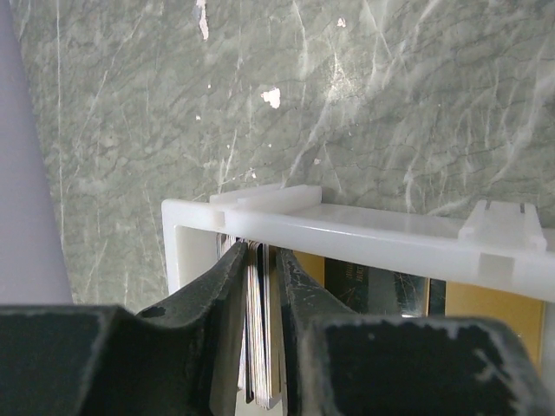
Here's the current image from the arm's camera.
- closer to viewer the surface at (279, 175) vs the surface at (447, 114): the surface at (447, 114)
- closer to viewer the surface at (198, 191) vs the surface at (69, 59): the surface at (198, 191)
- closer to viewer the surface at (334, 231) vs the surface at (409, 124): the surface at (334, 231)
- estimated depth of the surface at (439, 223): 153mm
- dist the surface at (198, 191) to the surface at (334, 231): 164mm
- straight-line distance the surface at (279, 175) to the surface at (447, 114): 95mm
